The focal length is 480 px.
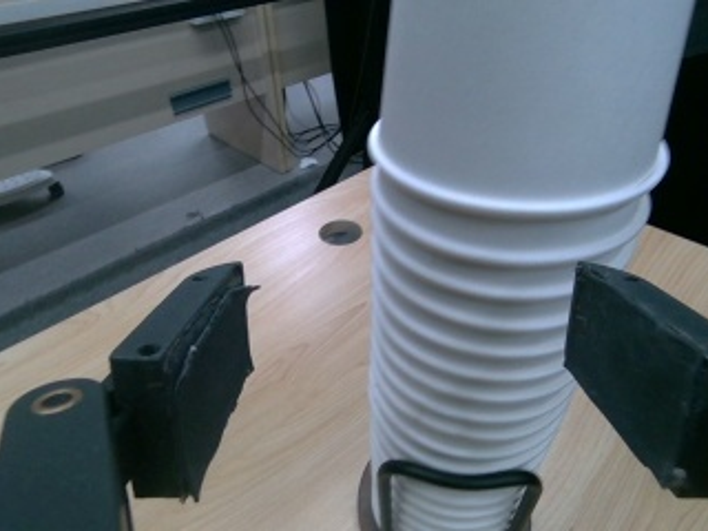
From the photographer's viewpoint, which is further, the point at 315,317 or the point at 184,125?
the point at 184,125

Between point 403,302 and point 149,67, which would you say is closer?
point 403,302

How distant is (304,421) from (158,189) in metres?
1.60

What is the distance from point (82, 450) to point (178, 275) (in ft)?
1.55

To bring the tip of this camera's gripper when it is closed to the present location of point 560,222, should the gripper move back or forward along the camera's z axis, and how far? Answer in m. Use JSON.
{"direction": "forward", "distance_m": 0.019}

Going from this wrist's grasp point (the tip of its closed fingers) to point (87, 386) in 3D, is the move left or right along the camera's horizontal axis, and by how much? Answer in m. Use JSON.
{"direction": "left", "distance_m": 0.048}

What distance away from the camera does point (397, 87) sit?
0.14 metres

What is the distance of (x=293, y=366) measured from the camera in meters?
0.41

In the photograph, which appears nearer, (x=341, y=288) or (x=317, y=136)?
(x=341, y=288)

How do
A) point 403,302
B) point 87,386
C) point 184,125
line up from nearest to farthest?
point 87,386, point 403,302, point 184,125

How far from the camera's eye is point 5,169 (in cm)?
123.4

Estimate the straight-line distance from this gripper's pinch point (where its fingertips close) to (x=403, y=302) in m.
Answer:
0.05

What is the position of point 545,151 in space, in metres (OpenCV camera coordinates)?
(0.049, -0.029, 0.123)

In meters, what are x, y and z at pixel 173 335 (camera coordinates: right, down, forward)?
(-0.027, 0.010, 0.071)

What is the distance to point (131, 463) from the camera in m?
0.07

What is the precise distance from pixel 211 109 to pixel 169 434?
1607 millimetres

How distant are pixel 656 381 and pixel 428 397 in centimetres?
11.3

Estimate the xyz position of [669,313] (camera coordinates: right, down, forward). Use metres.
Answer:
(0.050, 0.008, 0.076)

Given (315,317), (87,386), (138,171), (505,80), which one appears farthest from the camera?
(138,171)

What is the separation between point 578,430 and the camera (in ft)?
1.15

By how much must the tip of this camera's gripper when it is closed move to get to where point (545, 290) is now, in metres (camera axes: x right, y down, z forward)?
(0.047, 0.000, 0.030)

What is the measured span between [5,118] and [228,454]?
1.24m

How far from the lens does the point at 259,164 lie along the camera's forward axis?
6.194 ft

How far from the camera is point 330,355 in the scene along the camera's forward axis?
1.362ft

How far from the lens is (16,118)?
1196 mm

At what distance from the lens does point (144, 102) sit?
1.38 metres
